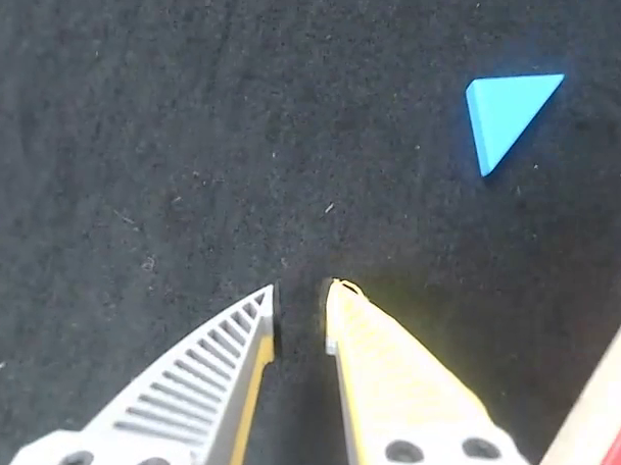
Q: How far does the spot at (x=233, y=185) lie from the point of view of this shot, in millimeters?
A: 161 mm
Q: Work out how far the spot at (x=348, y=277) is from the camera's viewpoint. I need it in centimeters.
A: 15.5 cm
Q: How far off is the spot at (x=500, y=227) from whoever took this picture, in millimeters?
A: 161 mm
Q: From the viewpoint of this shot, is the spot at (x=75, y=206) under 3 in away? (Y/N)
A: N
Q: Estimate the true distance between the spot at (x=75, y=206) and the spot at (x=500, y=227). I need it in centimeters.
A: 14.5 cm
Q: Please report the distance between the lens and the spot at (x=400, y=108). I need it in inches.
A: 6.7 in
